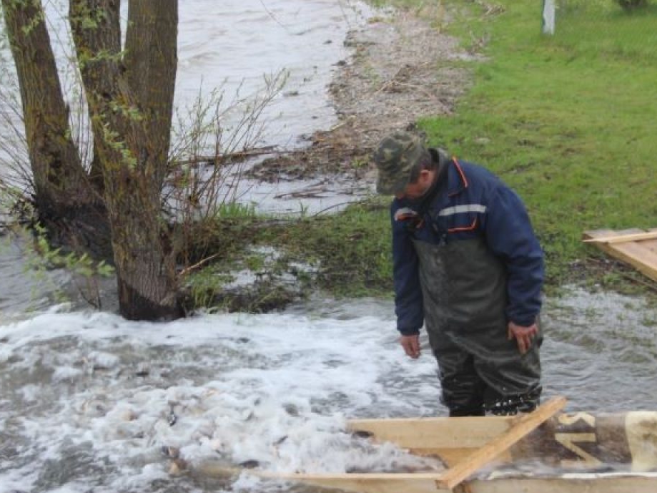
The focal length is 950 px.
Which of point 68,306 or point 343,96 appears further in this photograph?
point 343,96

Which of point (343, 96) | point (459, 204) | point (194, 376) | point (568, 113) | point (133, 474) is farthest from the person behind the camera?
point (343, 96)

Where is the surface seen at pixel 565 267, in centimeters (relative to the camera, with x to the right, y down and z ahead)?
(199, 17, 794)

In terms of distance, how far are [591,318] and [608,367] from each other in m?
0.72

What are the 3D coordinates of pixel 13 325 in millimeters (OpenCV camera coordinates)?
(-2592, 648, 7933)

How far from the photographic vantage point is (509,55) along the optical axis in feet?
52.2

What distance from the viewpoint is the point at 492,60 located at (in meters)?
15.8

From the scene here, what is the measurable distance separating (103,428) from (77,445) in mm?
220

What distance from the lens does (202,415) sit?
6200mm

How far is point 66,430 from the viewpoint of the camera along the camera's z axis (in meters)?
6.22

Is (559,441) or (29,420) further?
(29,420)

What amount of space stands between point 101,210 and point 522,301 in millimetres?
5980

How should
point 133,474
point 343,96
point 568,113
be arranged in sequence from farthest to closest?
point 343,96
point 568,113
point 133,474

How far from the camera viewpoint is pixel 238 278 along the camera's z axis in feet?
27.8

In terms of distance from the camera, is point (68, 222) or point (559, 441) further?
point (68, 222)

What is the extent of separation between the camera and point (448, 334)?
5015 mm

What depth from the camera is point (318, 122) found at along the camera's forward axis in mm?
13797

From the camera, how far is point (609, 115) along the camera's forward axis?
1174 centimetres

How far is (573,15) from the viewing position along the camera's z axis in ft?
53.8

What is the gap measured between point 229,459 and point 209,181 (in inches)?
137

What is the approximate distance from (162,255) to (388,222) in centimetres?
253

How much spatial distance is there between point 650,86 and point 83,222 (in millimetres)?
7712

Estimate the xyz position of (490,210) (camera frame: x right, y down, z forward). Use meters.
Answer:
(0.78, -0.18, 4.60)
